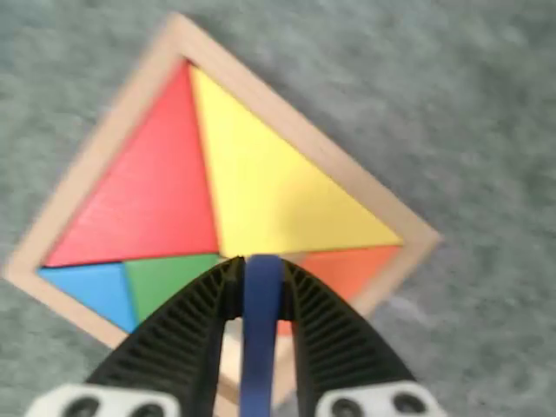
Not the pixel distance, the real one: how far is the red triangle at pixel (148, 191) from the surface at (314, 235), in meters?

The surface at (314, 235) lies at a distance from the red triangle at pixel (148, 191) of about 0.067 m.

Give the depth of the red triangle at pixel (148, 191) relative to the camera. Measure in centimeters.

Seen from the camera, the red triangle at pixel (148, 191) lies at a depth of 15.3 cm.

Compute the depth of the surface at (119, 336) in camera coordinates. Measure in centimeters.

From where the picture was taken, the surface at (119, 336) is about 17.0 cm away.

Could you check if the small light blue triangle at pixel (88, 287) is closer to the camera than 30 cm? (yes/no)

Yes

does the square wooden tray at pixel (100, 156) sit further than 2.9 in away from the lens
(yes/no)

Yes

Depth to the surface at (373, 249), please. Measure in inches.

In camera coordinates, the surface at (373, 249) has a depth of 6.2 in.

